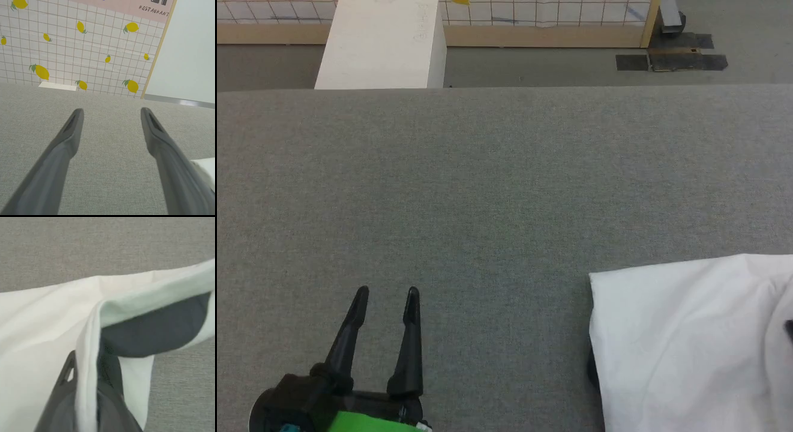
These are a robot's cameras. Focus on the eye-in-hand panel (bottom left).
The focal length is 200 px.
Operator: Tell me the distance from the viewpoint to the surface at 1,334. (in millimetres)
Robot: Along the camera's viewing axis, the surface at 1,334 is 171 mm out.
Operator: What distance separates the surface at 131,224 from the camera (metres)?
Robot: The camera sees the surface at 131,224 at a depth of 0.241 m.
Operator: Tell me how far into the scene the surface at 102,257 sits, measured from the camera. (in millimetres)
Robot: In camera coordinates, the surface at 102,257 has a depth of 220 mm.
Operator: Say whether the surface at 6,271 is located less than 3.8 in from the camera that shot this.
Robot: No
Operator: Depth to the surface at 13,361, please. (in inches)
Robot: The distance between the lens and the surface at 13,361 is 6.6 in.
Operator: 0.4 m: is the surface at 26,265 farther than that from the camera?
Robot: No
